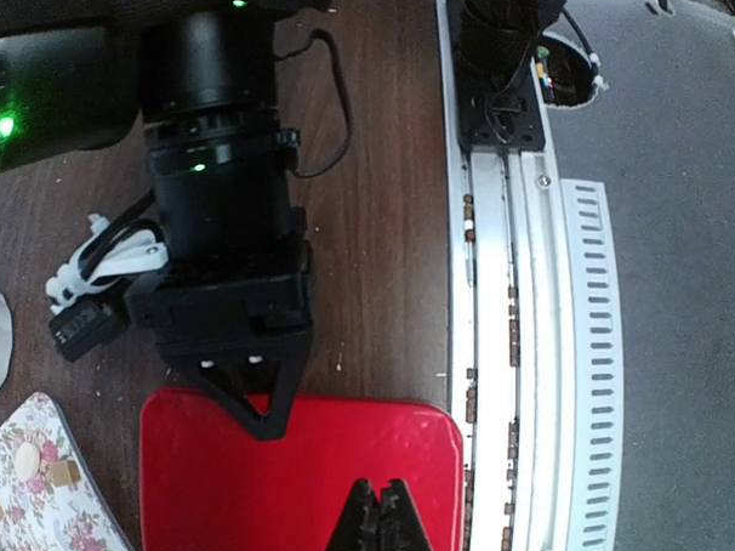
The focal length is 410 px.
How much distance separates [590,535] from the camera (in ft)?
0.716

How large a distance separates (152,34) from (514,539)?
1.102 feet

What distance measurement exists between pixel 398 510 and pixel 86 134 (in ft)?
0.442

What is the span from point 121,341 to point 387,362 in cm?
21.2

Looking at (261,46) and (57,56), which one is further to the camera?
(261,46)

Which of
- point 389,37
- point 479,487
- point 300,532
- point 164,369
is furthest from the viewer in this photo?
point 389,37

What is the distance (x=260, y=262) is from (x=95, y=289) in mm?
86

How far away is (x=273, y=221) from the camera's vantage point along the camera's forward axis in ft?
0.508

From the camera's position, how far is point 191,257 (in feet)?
0.477

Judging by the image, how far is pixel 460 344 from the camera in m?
0.267

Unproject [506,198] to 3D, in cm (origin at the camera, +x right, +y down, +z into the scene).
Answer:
(10.4, -5.8, 29.1)

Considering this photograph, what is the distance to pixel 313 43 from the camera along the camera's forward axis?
346mm

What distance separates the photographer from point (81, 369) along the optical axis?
0.930 ft

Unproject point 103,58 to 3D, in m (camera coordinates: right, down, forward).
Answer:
(-0.079, -0.065, 0.093)

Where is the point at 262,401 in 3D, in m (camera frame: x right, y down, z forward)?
(-0.056, 0.066, 0.205)

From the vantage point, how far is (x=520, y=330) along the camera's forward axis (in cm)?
26.4

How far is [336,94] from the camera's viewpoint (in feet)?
1.076

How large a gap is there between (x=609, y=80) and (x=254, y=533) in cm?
45.3

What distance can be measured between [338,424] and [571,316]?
0.584 ft

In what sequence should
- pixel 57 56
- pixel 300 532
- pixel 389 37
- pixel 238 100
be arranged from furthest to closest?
pixel 389 37
pixel 300 532
pixel 238 100
pixel 57 56

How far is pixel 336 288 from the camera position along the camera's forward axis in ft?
0.931

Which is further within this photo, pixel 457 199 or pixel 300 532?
pixel 457 199

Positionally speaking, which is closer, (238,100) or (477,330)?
(238,100)
